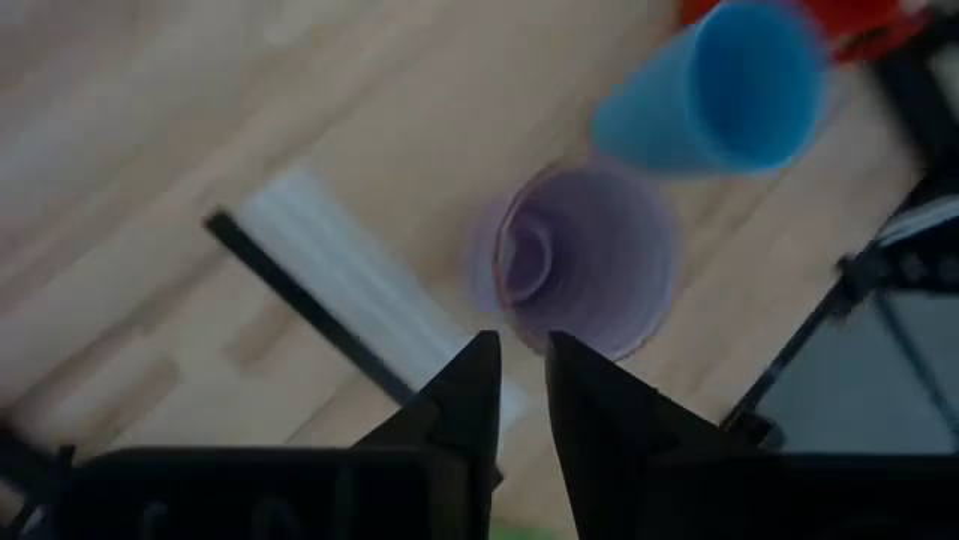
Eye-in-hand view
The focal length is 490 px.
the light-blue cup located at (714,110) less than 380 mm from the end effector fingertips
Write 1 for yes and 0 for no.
1
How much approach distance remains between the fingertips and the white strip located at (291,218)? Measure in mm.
Something like 151 mm.
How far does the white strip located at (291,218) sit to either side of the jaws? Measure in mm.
111 mm to the left.
